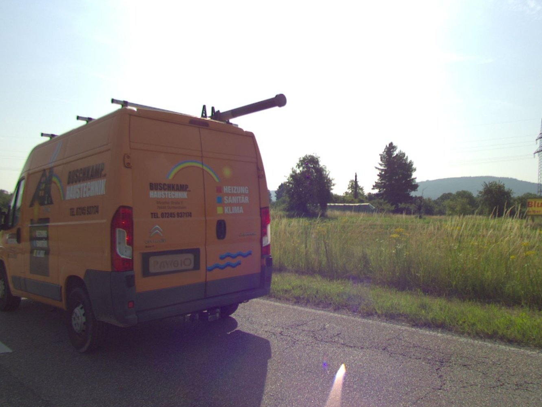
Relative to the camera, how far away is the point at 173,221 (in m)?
3.21

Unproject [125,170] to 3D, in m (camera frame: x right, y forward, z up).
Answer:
(-1.31, 3.81, 0.29)

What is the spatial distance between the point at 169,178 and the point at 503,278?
546 cm

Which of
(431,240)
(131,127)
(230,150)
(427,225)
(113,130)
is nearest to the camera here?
(230,150)

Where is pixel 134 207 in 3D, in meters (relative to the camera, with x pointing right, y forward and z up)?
(-1.16, 3.61, -0.03)

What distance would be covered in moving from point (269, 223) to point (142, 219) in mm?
1098

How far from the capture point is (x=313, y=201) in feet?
14.1

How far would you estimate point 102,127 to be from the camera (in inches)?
170

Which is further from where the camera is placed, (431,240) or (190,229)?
(431,240)

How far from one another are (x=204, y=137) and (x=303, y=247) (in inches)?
60.3

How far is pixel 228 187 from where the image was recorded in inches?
138

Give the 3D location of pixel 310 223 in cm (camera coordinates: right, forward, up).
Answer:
(41, 423, -20)

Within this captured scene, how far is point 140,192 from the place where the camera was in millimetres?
3581

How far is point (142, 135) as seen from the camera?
3.61 metres

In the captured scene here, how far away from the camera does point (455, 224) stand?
7049mm

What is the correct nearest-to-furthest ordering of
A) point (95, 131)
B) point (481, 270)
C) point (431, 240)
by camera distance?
point (95, 131), point (481, 270), point (431, 240)

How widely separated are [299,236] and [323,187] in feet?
2.21

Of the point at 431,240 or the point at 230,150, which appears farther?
the point at 431,240

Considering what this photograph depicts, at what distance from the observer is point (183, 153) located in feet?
10.5

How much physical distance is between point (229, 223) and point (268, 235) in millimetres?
458

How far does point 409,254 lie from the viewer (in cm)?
723

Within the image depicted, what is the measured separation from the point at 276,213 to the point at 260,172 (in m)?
0.41

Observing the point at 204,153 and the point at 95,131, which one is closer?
the point at 204,153
